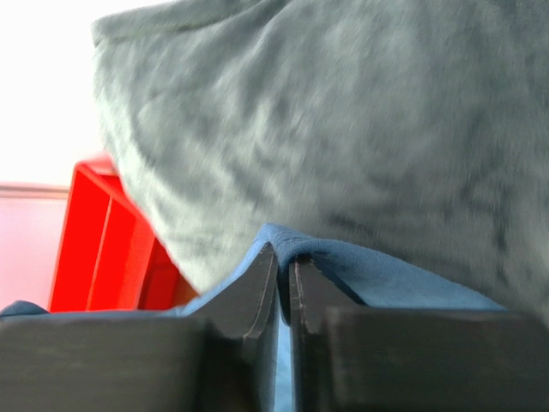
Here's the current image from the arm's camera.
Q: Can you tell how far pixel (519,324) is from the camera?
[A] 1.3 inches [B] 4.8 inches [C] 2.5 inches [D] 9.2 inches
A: A
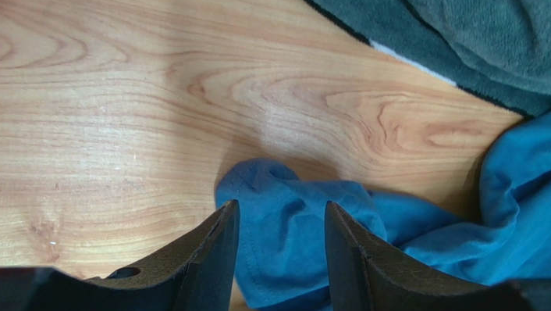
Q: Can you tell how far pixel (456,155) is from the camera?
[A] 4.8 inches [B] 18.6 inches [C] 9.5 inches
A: C
